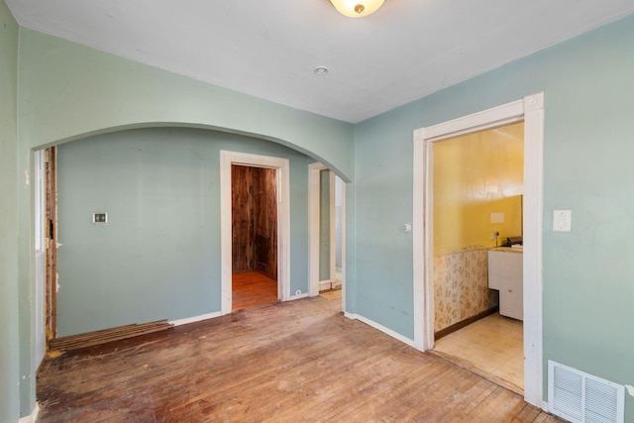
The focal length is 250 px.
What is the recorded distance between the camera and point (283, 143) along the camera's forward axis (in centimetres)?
269

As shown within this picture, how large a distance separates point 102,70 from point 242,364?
8.32 ft

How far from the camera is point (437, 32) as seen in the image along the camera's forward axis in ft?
5.16

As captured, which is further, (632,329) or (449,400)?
(449,400)

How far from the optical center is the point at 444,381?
2.04 meters

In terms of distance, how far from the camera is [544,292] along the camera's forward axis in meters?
1.75

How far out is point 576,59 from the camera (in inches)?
63.8

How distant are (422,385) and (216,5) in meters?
2.89

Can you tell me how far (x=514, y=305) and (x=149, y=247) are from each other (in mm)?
4440

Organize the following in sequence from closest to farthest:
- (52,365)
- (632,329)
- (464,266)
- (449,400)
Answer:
1. (632,329)
2. (449,400)
3. (52,365)
4. (464,266)

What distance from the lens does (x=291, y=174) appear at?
155 inches

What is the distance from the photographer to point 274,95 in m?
2.43

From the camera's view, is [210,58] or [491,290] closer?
[210,58]

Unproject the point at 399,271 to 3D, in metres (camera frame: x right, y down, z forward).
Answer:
(0.88, 0.64, 2.71)

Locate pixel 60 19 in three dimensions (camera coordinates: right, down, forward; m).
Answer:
(-1.51, -1.13, 1.50)

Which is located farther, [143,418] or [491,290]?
[491,290]

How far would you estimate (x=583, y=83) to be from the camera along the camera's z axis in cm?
160

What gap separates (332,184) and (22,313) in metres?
3.71

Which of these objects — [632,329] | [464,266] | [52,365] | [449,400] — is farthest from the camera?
[464,266]

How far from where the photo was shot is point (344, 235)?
337 centimetres

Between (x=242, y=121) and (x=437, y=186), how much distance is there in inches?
84.2

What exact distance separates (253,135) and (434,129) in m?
1.73

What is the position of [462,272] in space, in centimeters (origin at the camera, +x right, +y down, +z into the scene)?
(176, 75, 309)
